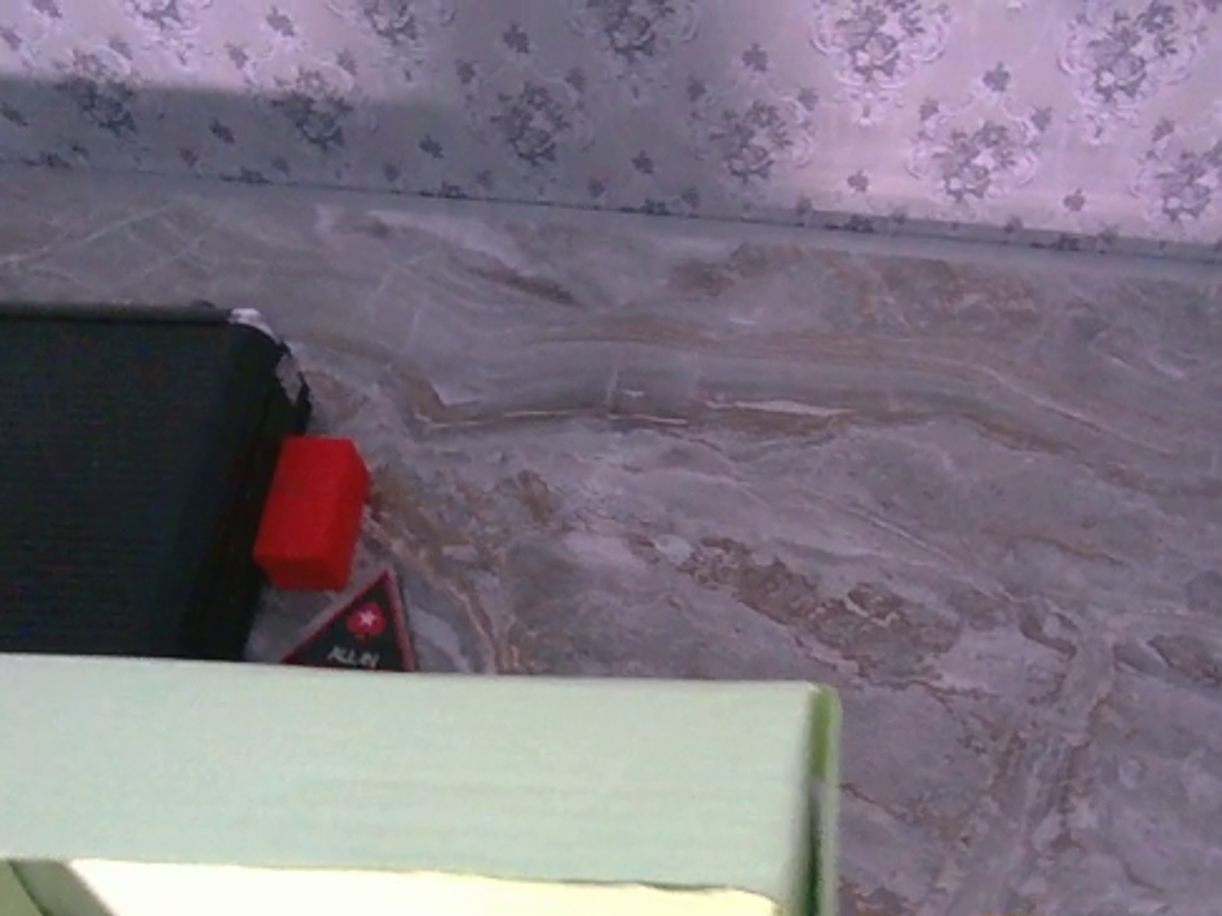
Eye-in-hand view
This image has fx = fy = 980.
Let me know the length of the small red block.
Answer:
2.6 inches
How far is the black case from where the picture was taken?
Answer:
14.8 inches
Estimate the camera's range to the small black-red triangle.
Answer:
16.0 inches
